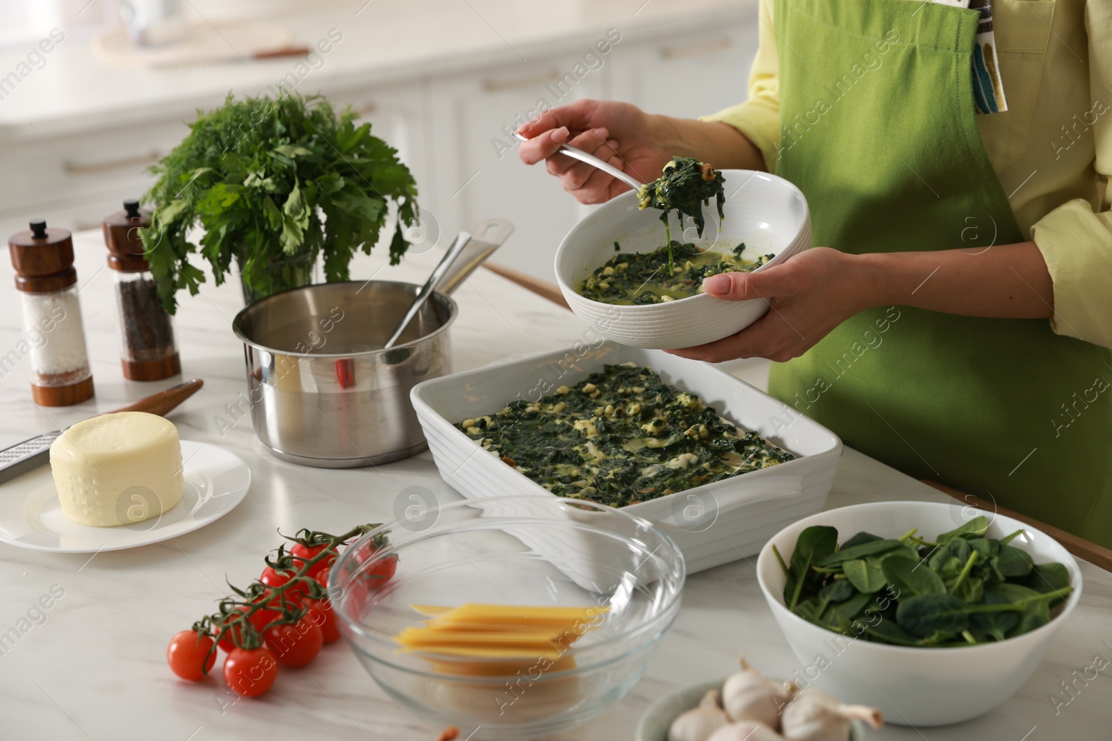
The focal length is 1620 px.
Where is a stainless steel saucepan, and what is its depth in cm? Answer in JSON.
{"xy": [350, 363], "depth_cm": 126.8}
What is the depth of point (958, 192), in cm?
131.0
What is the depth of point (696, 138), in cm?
148.1
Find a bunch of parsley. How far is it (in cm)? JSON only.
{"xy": [274, 194], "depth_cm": 141.2}
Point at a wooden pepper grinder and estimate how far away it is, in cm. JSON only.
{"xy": [50, 314], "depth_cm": 140.6}
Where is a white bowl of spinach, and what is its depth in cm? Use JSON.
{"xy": [917, 605], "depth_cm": 99.8}
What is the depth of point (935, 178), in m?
1.31
